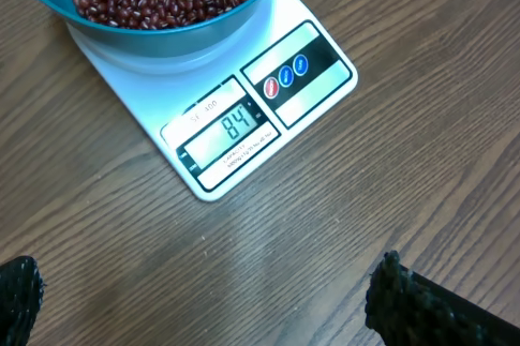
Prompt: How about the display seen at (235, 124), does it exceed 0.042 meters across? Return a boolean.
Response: False

